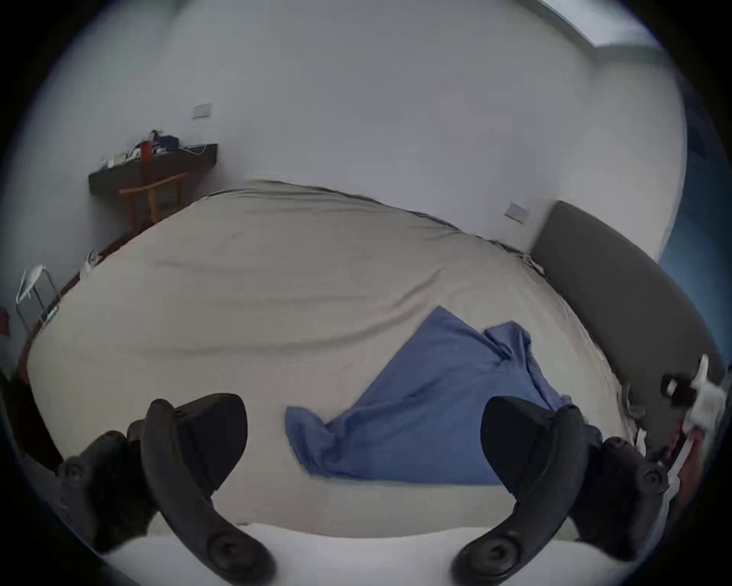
How far away does the surface at (535,182) sit from the point where this was shot in meters? Answer in a sentence. I'd say 0.998 metres.
I need the actual distance from the surface at (535,182) to the surface at (350,270), not the on-screen one. [meters] Answer in a sentence. The distance is about 1.380 metres.
Not the pixel distance, the real one: how far is the surface at (295,145) from the surface at (195,288) in meters? Answer in a sentence. That's roughly 1.063 metres.
Give the depth of the surface at (509,361) relative to the camera. [meters] Tell me briefly. Somewhere near 0.449 metres.
Depth of the surface at (272,116) from the viewer in meters? Answer in a sentence. The camera is 0.909 metres from the surface at (272,116).
Please tell me the depth of the surface at (350,270) as seen from the camera. [meters] Tell me briefly. Approximately 0.585 metres.
Determine the distance from the surface at (272,116) to the surface at (509,361). [meters] Tell me briefly. Close to 1.574 metres.
is the surface at (295,145) more distant from the lens than the surface at (195,288) yes
